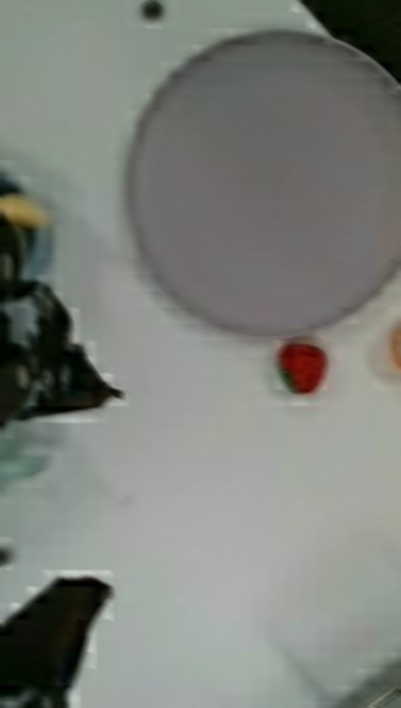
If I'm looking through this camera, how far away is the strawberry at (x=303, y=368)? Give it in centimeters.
The camera is separated from the strawberry at (x=303, y=368) by 53.6cm.
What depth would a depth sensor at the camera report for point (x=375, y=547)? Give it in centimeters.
The estimated depth of point (x=375, y=547) from the camera is 53.8cm.
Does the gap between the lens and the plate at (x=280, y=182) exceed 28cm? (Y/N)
Y
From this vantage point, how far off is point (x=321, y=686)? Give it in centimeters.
From where the picture was taken, point (x=321, y=686) is about 53.2cm away.
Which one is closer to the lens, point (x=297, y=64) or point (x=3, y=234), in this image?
In the depth comparison of point (x=297, y=64) and point (x=3, y=234), the closer one is point (x=3, y=234).
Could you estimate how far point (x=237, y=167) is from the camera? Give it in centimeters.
Relative to the camera, point (x=237, y=167) sits at a depth of 53.1cm.
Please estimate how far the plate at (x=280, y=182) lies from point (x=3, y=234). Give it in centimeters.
The distance of the plate at (x=280, y=182) from point (x=3, y=234) is about 44.9cm.
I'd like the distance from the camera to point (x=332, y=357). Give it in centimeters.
The z-distance from the camera to point (x=332, y=357) is 54.6cm.
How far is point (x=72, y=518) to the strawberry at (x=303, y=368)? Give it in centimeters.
From point (x=72, y=518) to the strawberry at (x=303, y=368) it is 23.2cm.
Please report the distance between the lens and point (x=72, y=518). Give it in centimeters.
The photo places point (x=72, y=518) at a depth of 53.2cm.
